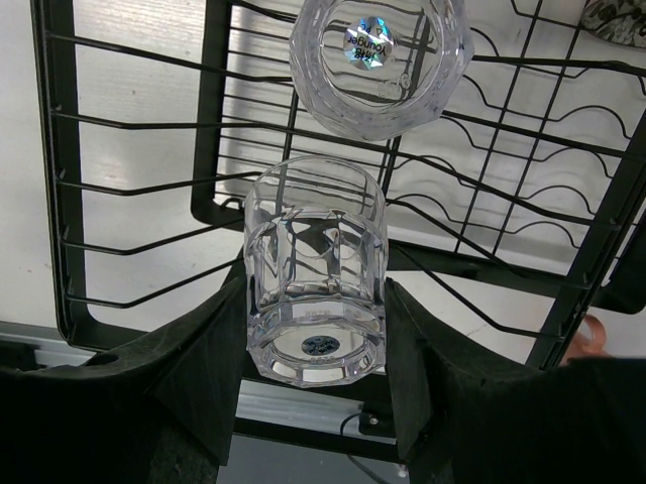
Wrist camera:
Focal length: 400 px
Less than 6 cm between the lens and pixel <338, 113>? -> no
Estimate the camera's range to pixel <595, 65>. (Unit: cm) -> around 32 cm
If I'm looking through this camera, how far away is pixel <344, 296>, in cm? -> around 14 cm
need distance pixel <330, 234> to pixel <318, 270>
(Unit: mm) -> around 14 mm
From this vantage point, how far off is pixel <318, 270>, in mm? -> around 140 mm
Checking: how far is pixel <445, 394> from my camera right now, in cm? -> around 7 cm
